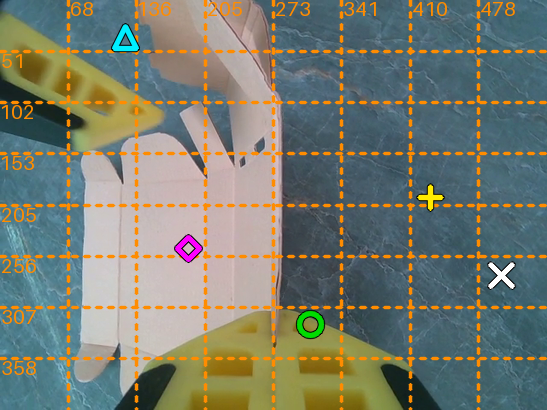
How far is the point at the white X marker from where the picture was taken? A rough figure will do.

The camera sees the point at the white X marker at a depth of 23 cm.

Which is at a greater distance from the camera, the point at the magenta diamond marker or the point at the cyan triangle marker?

Between the point at the cyan triangle marker and the point at the magenta diamond marker, the one that lies farther from the camera is the point at the cyan triangle marker.

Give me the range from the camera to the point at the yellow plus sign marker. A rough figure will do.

From the viewpoint of this photo, the point at the yellow plus sign marker is 25 cm away.

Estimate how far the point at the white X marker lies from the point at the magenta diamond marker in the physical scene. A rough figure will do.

As the crow flies, the point at the magenta diamond marker to the point at the white X marker is 23 cm.

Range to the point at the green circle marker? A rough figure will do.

In this image, the depth of the point at the green circle marker is roughly 8 cm.

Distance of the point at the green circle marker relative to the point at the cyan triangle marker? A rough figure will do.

Taking depth into account, the point at the cyan triangle marker and the point at the green circle marker are 36 cm apart.

